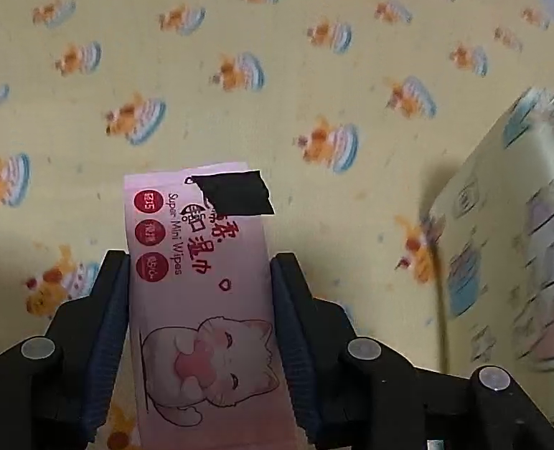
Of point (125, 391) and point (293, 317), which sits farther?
point (125, 391)

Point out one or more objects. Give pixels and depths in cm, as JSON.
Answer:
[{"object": "yellow tablecloth", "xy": [204, 64], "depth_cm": 28.1}]

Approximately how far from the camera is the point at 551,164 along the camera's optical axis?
123 mm

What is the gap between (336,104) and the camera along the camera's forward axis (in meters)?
0.271

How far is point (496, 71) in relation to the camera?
312 mm

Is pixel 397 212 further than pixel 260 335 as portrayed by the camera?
Yes

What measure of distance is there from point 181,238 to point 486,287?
4.55 inches

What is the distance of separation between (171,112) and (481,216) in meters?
0.182

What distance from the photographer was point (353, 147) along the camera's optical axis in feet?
0.827

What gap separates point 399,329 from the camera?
196 mm

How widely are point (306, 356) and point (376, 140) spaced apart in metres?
0.194

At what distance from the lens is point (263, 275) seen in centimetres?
11.8

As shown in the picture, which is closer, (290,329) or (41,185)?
(290,329)

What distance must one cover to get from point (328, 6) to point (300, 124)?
146mm

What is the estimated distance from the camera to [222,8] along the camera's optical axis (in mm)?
321

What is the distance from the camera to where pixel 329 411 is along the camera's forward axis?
0.075 metres

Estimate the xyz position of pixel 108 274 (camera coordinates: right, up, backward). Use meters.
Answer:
(-0.040, -0.013, -0.103)

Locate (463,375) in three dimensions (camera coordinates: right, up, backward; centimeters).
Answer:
(7.8, -6.3, -16.4)
